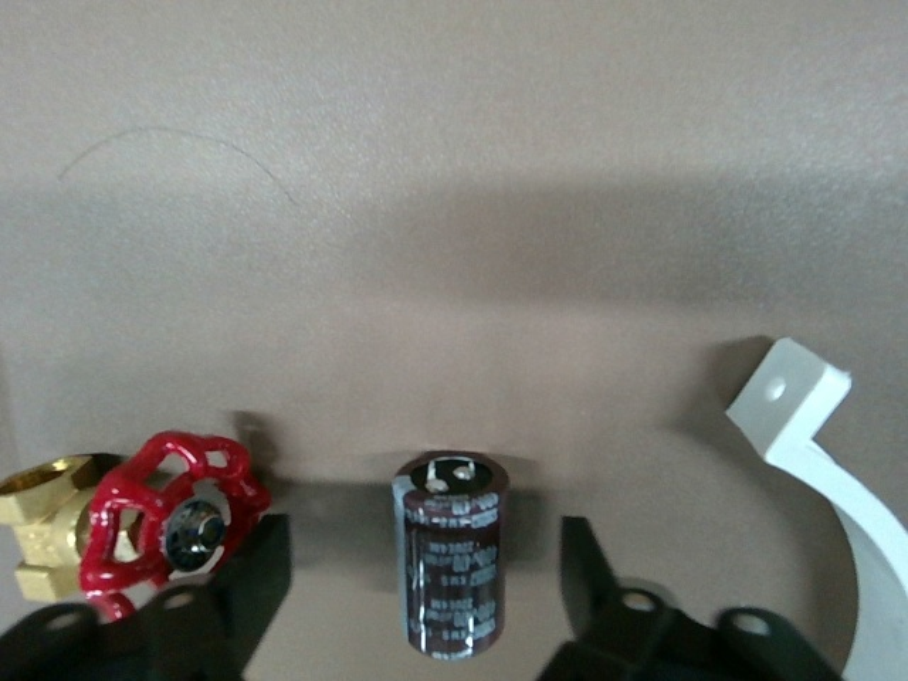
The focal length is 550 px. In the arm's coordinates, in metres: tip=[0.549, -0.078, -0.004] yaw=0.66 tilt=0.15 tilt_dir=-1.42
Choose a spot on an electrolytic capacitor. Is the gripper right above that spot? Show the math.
Electrolytic capacitor: at (450, 554)
Going straight down, the gripper lands at: (424, 554)
Gap right in the picture: about 0.011 m
Gap up in the picture: about 0.018 m
Picture right, in the arm's axes = (cos(yaw), sin(yaw)) = (cos(0.66), sin(0.66)) = (0.790, 0.613)
Picture up, in the arm's axes = (-sin(yaw), cos(yaw)) = (-0.613, 0.790)
Move = gap right * picture right + gap up * picture up = 0.011 * (0.790, 0.613) + 0.018 * (-0.613, 0.790) = (-0.002, 0.021) m
Goal = tip + move = (0.549, -0.078) + (-0.002, 0.021) = (0.547, -0.057) m
Length of the move = sqrt((-0.002)^2 + 0.021^2) = 0.021 m
Lined up (within 0.02 m)? 0.021 >= 0.02, so no
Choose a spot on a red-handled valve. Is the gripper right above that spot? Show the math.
Red-handled valve: at (169, 505)
Going straight down, the gripper lands at: (424, 554)
Gap right in the picture: about -0.055 m
Gap up in the picture: about 0.032 m
Picture right, in the arm's axes = (cos(yaw), sin(yaw)) = (cos(0.66), sin(0.66)) = (0.790, 0.613)
Picture up, in the arm's axes = (-sin(yaw), cos(yaw)) = (-0.613, 0.790)
Move = gap right * picture right + gap up * picture up = -0.055 * (0.790, 0.613) + 0.032 * (-0.613, 0.790) = (-0.063, -0.008) m
Goal = tip + move = (0.549, -0.078) + (-0.063, -0.008) = (0.486, -0.086) m
Length of the move = sqrt((-0.063)^2 + (-0.008)^2) = 0.064 m
Lined up (within 0.02 m)? 0.064 >= 0.02, so no
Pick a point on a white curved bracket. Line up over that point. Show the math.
White curved bracket: at (815, 468)
Going straight down, the gripper lands at: (424, 554)
Gap right in the picture: about 0.095 m
Gap up in the picture: about 0.040 m
Picture right, in the arm's axes = (cos(yaw), sin(yaw)) = (cos(0.66), sin(0.66)) = (0.790, 0.613)
Picture up, in the arm's axes = (-sin(yaw), cos(yaw)) = (-0.613, 0.790)
Move = gap right * picture right + gap up * picture up = 0.095 * (0.790, 0.613) + 0.040 * (-0.613, 0.790) = (0.051, 0.090) m
Goal = tip + move = (0.549, -0.078) + (0.051, 0.090) = (0.600, 0.012) m
Length of the move = sqrt(0.051^2 + 0.090^2) = 0.103 m
Lined up before moving (within 0.02 m)? 0.103 >= 0.02, so no
